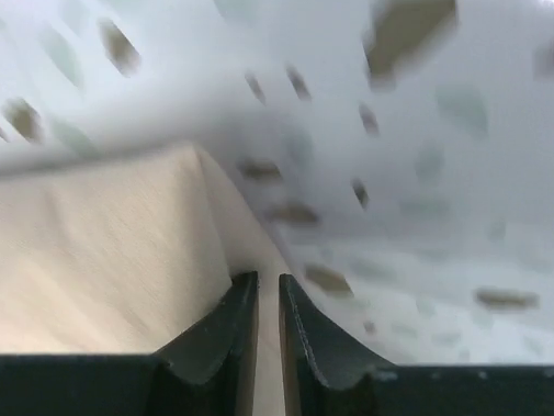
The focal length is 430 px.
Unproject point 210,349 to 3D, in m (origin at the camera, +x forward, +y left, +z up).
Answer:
(0.089, 0.014, -0.030)

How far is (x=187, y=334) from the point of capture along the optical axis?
9.3 cm

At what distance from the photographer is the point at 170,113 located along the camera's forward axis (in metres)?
0.13

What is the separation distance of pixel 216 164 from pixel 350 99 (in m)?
0.05

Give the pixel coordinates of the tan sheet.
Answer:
[76, 255]

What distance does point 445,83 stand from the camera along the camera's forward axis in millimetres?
95

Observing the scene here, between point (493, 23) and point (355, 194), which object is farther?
point (355, 194)

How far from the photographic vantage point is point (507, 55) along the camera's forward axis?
0.09 m

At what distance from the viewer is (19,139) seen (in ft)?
0.52

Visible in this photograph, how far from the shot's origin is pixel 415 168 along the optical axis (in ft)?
0.37

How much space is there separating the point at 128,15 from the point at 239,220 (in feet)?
0.22

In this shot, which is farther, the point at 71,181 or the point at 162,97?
the point at 71,181

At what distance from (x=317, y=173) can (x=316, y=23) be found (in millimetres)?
45

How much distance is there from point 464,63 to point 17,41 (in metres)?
0.12

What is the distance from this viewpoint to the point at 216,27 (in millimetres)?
101

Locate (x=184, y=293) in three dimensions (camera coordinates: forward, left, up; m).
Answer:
(0.144, 0.031, -0.029)

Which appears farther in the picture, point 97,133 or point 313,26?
point 97,133

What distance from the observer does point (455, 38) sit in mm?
87
